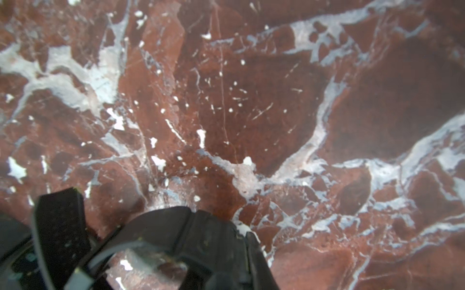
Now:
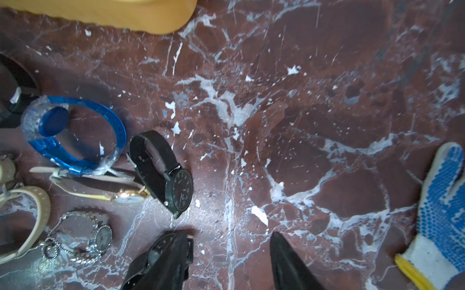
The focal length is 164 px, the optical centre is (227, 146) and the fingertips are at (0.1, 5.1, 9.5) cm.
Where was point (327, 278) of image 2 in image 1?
[408, 271]
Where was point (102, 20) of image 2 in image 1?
out of view
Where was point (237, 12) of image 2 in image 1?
out of view
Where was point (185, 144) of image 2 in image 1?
[47, 186]
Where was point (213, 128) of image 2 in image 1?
[72, 132]
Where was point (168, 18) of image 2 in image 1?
out of view
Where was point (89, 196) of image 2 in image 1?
out of view
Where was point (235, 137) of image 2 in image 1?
[119, 125]
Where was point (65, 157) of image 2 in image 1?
out of view
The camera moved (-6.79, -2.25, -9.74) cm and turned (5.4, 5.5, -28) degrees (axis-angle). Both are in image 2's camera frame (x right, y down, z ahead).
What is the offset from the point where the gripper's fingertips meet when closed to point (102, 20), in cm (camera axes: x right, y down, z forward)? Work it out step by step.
Same point in image 1: out of view, so can't triangulate
Depth by eye ≈ 15.0 cm
Right of the camera ≈ -11.5 cm
Down from the camera ≈ -10.8 cm
From the fingertips = (right, down, depth) - fingertips = (-11.5, -10.8, 15.0) - (0.1, 5.1, 9.5) = (-11.6, -15.9, 5.5) cm
Between the fingers? no
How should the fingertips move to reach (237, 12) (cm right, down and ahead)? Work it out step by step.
Same point in image 1: out of view, so can't triangulate
Depth by eye ≈ 17.5 cm
Right of the camera ≈ 1.1 cm
Down from the camera ≈ -13.4 cm
From the fingertips = (right, down, depth) - fingertips = (1.1, -13.4, 17.5) - (0.1, 5.1, 9.5) = (1.0, -18.5, 8.0) cm
Between the fingers? no
